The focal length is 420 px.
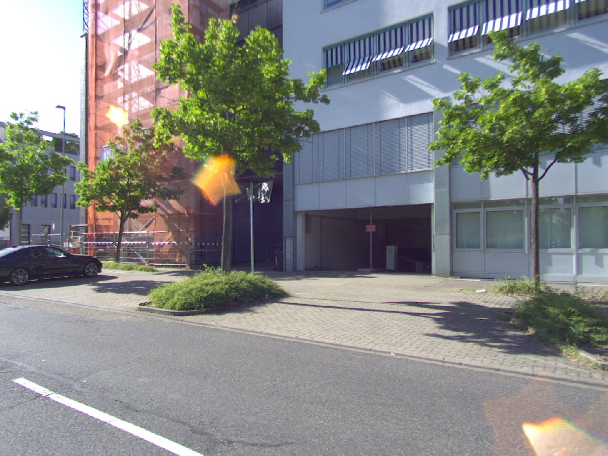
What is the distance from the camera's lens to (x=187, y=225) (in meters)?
23.8

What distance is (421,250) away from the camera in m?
29.6

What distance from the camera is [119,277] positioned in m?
17.4

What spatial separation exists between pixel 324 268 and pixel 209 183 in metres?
8.14

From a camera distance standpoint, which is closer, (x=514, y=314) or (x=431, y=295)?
(x=514, y=314)

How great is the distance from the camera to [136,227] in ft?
78.9

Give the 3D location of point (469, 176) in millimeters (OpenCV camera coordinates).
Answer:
(6037, -1823, 15914)

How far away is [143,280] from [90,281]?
2.03 meters

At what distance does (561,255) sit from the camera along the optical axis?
14585 millimetres

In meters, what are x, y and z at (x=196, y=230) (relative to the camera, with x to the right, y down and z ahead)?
(-5.90, 0.11, 22.19)

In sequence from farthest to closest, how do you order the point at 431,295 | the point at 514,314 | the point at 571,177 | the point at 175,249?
the point at 175,249 → the point at 571,177 → the point at 431,295 → the point at 514,314

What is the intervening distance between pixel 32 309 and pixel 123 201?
1196 centimetres

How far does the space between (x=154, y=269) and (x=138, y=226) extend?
419 cm

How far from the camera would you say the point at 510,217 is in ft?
51.3

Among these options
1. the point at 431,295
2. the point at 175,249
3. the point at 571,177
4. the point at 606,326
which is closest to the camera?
the point at 606,326

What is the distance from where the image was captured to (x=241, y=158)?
10.3 metres

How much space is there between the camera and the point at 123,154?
2172 cm

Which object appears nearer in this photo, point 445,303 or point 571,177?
point 445,303

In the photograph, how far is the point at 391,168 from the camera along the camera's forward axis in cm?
1737

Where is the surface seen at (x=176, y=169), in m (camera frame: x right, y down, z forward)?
(-6.55, -2.91, 20.91)

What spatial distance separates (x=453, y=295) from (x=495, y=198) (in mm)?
5679

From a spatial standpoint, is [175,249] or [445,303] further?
[175,249]

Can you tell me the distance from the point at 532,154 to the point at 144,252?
19854mm
